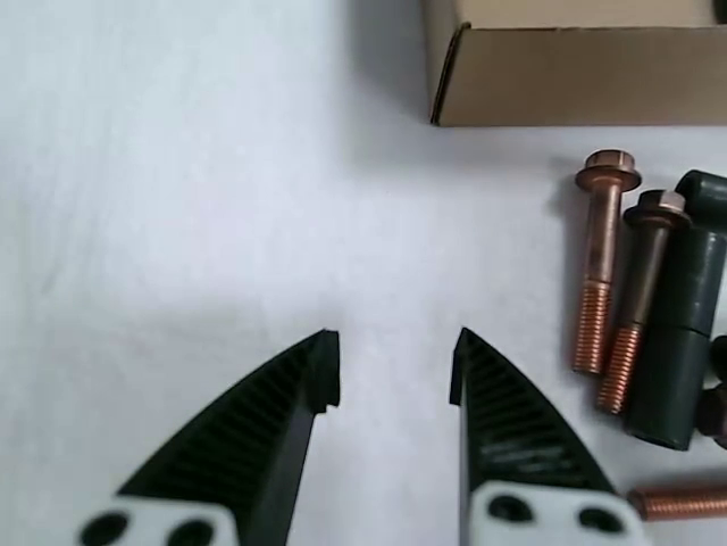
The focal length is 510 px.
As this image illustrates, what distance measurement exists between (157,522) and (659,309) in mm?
155

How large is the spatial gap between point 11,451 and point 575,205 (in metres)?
0.207

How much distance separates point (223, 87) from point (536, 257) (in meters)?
0.136

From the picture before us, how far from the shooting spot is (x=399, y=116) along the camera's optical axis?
19.8cm

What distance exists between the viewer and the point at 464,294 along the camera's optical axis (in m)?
0.178

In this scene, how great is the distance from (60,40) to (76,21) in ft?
0.036

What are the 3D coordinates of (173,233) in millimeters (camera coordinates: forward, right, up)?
(184, -68, 14)

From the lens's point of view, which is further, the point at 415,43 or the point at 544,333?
the point at 415,43

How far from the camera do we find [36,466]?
161 millimetres

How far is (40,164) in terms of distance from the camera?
192mm

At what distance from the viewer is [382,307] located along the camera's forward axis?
0.578 feet

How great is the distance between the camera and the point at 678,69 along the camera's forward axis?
0.164m

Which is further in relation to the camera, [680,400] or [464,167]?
[464,167]

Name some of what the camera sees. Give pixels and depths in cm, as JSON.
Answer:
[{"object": "cardboard box", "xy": [591, 74], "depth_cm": 16.6}, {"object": "white table", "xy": [172, 171], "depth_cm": 19.1}, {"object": "black sleeve", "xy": [676, 330], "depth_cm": 15.9}]

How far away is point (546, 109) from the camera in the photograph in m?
0.184

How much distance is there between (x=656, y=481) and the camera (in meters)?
0.161

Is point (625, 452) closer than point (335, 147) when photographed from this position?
Yes

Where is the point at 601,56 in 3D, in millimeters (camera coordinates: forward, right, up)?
(158, 73, 66)
